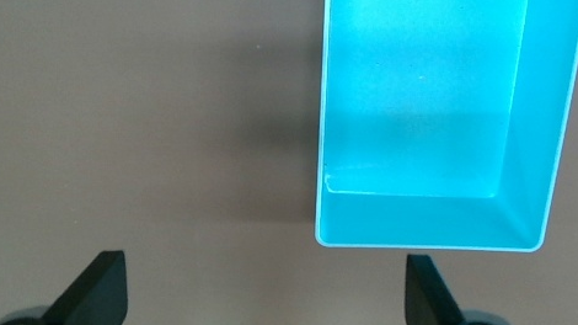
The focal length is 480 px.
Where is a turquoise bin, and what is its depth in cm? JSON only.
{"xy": [453, 28], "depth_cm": 53.6}
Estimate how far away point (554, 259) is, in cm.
61.5
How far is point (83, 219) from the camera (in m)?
0.607
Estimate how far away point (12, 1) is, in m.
0.532
